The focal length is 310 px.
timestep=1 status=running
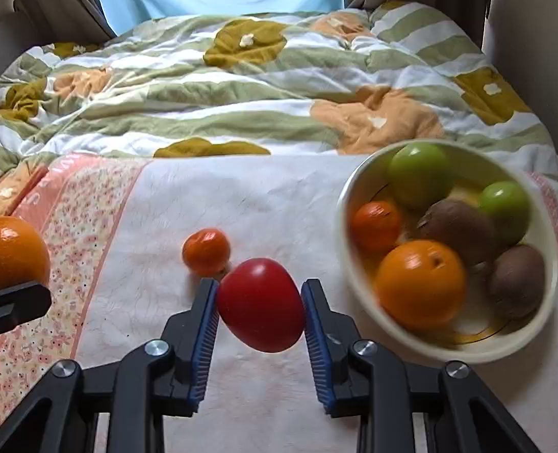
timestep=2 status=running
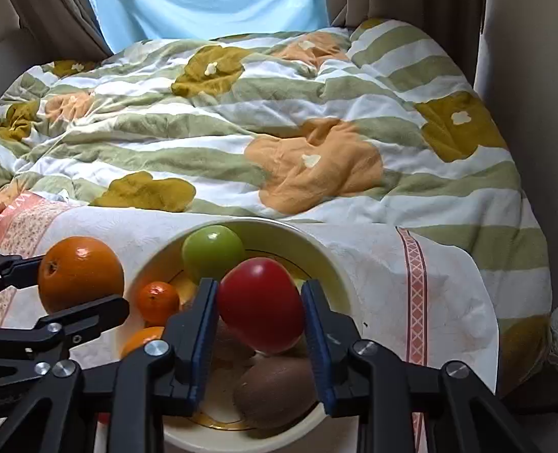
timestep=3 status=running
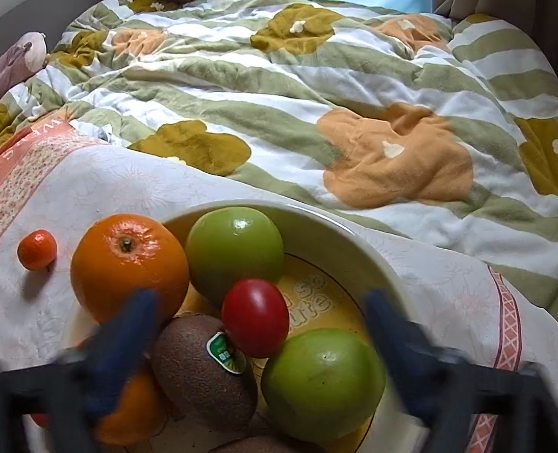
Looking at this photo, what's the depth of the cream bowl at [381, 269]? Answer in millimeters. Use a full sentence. The cream bowl at [381, 269] appears at a camera distance of 153 mm.
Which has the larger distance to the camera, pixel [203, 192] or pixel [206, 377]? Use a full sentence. Given pixel [203, 192] and pixel [206, 377], the farther one from the lens is pixel [203, 192].
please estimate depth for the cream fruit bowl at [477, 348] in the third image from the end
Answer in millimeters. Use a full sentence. In camera coordinates, the cream fruit bowl at [477, 348] in the third image from the end has a depth of 170 mm.
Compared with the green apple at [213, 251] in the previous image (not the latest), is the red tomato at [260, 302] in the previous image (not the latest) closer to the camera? yes
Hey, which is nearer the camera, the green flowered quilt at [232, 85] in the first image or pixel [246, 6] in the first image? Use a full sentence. Of the green flowered quilt at [232, 85] in the first image and pixel [246, 6] in the first image, the camera is closer to the green flowered quilt at [232, 85] in the first image.
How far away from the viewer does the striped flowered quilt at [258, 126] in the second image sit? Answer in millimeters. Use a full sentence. The distance from the camera to the striped flowered quilt at [258, 126] in the second image is 692 mm.
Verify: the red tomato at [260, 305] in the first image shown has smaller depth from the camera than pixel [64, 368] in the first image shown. no
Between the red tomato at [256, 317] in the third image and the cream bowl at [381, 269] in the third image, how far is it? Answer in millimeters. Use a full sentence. In the real scene, the cream bowl at [381, 269] in the third image and the red tomato at [256, 317] in the third image are separated by 70 mm, point to point.
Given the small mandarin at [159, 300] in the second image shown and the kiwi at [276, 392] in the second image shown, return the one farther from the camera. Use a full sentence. When the small mandarin at [159, 300] in the second image shown and the kiwi at [276, 392] in the second image shown are compared by camera distance, the farther is the small mandarin.
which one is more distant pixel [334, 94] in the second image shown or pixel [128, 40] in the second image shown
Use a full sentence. Of pixel [334, 94] in the second image shown and pixel [128, 40] in the second image shown, the more distant from the viewpoint is pixel [128, 40] in the second image shown.
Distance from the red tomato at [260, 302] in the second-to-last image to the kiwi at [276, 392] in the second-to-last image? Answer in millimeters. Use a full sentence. The 3D distance between the kiwi at [276, 392] in the second-to-last image and the red tomato at [260, 302] in the second-to-last image comes to 111 mm.
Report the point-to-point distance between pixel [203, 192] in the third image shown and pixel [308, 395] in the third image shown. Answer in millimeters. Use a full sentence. In the real scene, pixel [203, 192] in the third image shown and pixel [308, 395] in the third image shown are separated by 187 mm, point to point.
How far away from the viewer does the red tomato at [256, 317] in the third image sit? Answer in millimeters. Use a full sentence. The red tomato at [256, 317] in the third image sits 120 mm from the camera.
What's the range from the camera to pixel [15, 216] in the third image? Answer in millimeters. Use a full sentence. The range from the camera to pixel [15, 216] in the third image is 262 mm.
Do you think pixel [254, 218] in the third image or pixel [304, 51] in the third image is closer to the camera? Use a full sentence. Checking pixel [254, 218] in the third image against pixel [304, 51] in the third image, the one with less depth is pixel [254, 218] in the third image.
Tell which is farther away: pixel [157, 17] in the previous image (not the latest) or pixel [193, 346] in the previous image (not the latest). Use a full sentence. Of the pair pixel [157, 17] in the previous image (not the latest) and pixel [193, 346] in the previous image (not the latest), the one farther out is pixel [157, 17] in the previous image (not the latest).
